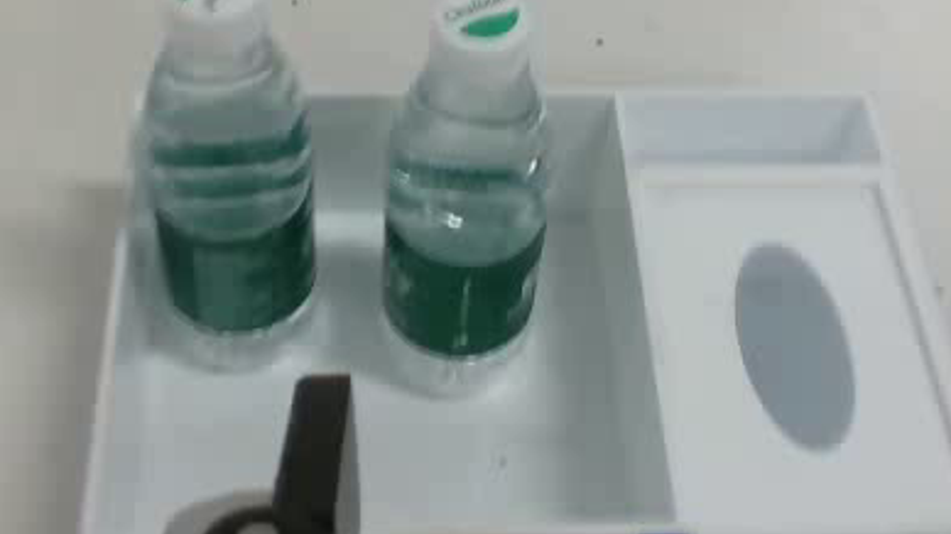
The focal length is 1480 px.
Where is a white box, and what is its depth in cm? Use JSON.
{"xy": [726, 437], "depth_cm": 50.3}
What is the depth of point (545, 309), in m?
0.614
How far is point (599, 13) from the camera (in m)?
0.740
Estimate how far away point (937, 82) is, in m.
0.722
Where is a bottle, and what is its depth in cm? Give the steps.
Location: (469, 135)
Endpoints: (387, 186), (544, 193)
Span in pixels = sqrt((544 - 387)^2 + (193 - 186)^2) = 157 px
Physical span ≈ 5.4 cm
Depth = focal length * physical span / span in pixels = 1480 * 5.4 / 157 = 50.9 cm
